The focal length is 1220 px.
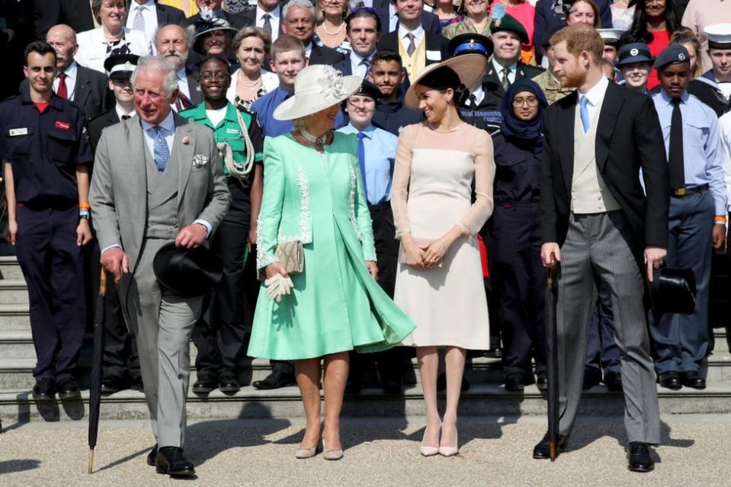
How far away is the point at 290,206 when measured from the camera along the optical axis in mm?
6793

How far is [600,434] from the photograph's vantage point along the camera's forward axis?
7.25m

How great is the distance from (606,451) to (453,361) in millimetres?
996

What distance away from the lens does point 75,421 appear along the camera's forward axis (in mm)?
7703

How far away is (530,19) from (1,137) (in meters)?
5.14

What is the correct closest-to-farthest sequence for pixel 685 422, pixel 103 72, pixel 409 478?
pixel 409 478, pixel 685 422, pixel 103 72

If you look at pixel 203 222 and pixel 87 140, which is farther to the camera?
pixel 87 140

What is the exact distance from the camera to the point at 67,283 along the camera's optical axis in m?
7.97

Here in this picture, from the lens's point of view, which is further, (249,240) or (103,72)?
(103,72)

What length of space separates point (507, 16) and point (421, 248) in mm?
3335

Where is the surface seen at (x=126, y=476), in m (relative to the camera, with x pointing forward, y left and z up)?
(6.43, 1.26, -1.23)

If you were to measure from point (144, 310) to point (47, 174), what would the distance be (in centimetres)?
183

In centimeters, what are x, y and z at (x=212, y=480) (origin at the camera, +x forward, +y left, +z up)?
(632, 80, -123)

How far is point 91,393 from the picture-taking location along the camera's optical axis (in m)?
6.52

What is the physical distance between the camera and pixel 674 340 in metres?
7.95

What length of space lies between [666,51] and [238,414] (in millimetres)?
3765

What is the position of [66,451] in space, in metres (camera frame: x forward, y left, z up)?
(6.98, 1.72, -1.19)

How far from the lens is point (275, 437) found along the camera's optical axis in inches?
286

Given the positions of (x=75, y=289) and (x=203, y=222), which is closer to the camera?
(x=203, y=222)

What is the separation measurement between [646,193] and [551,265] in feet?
2.10

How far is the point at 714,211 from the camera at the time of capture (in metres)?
8.12

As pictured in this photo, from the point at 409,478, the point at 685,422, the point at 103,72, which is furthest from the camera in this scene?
the point at 103,72

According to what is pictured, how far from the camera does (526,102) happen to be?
782cm
